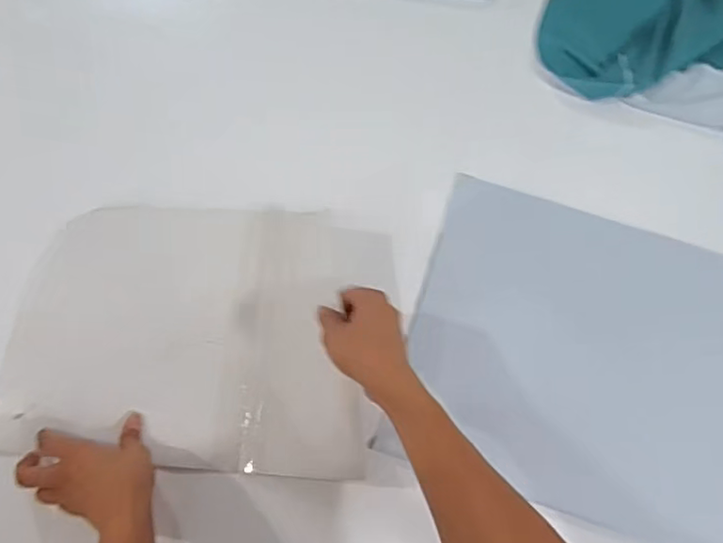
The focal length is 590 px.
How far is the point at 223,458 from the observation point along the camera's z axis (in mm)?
590

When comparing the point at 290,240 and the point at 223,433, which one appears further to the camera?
the point at 290,240

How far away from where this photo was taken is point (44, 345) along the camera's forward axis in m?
0.623

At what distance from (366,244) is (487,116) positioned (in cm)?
27.4

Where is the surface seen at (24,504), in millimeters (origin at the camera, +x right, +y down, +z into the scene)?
(-334, 233, 568)

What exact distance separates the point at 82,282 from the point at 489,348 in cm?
45.4

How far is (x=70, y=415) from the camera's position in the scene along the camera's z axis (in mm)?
603

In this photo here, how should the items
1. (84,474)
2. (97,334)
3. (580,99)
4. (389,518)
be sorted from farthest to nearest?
(580,99), (97,334), (389,518), (84,474)

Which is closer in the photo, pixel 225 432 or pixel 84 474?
pixel 84 474

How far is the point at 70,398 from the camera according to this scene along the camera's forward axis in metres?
0.610

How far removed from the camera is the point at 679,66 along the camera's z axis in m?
0.801

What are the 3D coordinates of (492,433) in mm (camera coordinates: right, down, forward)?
(142, 178, 629)

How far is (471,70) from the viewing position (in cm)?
82.6

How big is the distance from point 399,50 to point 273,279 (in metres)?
0.395

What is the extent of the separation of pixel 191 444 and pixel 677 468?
517 millimetres

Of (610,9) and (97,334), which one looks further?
(610,9)

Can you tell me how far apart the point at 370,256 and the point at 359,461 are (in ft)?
0.768

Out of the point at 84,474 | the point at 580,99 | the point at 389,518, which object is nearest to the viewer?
the point at 84,474

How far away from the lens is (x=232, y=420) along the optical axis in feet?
1.995

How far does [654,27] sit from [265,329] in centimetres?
64.9

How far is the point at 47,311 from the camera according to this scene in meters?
0.635

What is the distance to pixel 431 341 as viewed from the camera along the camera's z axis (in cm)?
65.0

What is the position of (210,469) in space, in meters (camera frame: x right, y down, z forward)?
(-0.154, 0.203, 0.586)
